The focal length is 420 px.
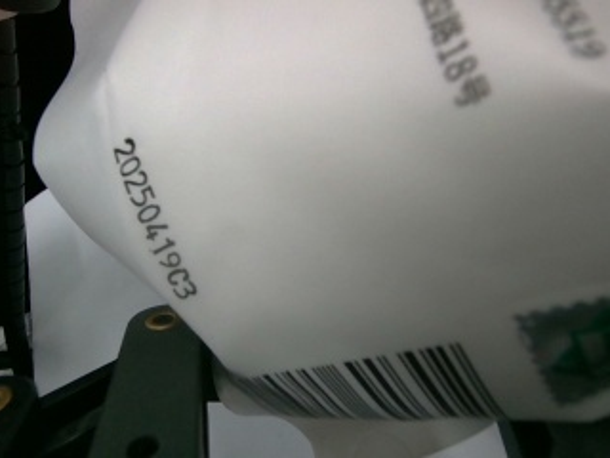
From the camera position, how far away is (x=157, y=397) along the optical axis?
6.5cm

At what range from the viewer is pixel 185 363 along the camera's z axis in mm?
72

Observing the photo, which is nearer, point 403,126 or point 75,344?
point 403,126

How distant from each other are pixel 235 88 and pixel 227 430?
145 mm

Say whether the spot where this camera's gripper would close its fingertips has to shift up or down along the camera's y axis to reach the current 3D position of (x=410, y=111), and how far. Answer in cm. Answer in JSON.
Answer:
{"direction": "up", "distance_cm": 1.9}

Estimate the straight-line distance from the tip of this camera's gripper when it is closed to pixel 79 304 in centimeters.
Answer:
19.5

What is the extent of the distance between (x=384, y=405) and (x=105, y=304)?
0.689 feet

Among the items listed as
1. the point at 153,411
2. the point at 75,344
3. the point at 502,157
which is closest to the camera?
the point at 502,157

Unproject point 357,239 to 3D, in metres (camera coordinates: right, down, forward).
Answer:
(0.006, 0.001, 0.051)

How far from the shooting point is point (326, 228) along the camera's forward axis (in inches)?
2.05

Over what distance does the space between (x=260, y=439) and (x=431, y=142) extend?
0.141 meters

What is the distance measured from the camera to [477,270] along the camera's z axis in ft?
0.159

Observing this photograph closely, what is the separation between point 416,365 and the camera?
0.190 ft

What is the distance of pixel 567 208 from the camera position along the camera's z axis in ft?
0.140

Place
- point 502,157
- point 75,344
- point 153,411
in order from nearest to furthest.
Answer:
point 502,157
point 153,411
point 75,344

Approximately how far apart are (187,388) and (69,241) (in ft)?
0.882

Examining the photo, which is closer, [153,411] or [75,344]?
[153,411]

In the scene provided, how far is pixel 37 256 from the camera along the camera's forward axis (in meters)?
0.294

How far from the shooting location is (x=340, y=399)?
0.219ft

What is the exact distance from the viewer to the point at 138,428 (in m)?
0.059

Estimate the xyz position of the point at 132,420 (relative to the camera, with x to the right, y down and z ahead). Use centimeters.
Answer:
(-2.5, 2.8, 6.0)

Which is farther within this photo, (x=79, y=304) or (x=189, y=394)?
(x=79, y=304)

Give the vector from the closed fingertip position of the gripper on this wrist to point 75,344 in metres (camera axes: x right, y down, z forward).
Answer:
(-0.131, 0.056, 0.108)

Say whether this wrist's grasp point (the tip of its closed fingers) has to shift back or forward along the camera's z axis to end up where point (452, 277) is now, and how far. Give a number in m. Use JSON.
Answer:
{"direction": "back", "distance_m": 0.063}

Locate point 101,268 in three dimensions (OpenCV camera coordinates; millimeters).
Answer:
(-127, 24, 257)
